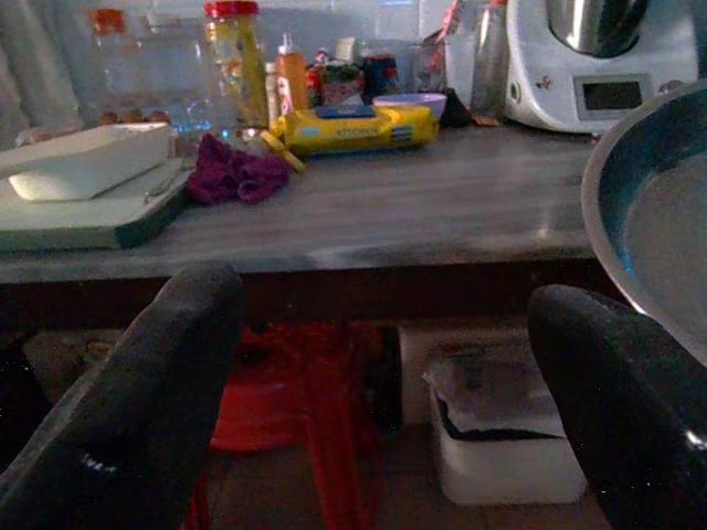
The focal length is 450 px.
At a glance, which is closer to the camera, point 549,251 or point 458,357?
point 549,251

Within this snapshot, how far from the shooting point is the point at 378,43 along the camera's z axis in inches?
34.80

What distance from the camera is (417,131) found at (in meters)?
0.66

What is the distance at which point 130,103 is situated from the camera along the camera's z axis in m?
0.88

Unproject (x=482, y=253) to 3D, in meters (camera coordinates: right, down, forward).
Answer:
(0.105, -0.010, 0.375)

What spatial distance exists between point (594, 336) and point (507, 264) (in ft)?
1.01

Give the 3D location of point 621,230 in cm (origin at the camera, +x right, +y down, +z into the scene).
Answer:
(11.3, -1.5, 19.1)

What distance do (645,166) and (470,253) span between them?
0.19 meters

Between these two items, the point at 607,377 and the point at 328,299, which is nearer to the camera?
the point at 607,377

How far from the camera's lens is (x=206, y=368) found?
3.08 inches

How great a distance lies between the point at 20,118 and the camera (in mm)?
905

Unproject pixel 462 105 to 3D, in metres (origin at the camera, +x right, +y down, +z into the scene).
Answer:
(0.201, -0.308, 0.855)

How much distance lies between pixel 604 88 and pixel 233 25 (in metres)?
0.65

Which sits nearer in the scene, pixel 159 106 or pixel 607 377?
pixel 607 377

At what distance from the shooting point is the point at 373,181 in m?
0.55

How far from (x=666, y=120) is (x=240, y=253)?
12.29 inches

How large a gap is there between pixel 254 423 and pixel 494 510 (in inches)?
22.12

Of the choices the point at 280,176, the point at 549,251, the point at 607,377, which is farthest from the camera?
the point at 280,176

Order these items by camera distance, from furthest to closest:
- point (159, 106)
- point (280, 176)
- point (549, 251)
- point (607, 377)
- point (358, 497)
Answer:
point (159, 106) → point (358, 497) → point (280, 176) → point (549, 251) → point (607, 377)

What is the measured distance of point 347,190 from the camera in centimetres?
52.2

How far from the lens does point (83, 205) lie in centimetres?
44.3

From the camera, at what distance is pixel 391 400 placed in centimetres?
104.4

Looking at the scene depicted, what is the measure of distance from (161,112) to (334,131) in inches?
16.61
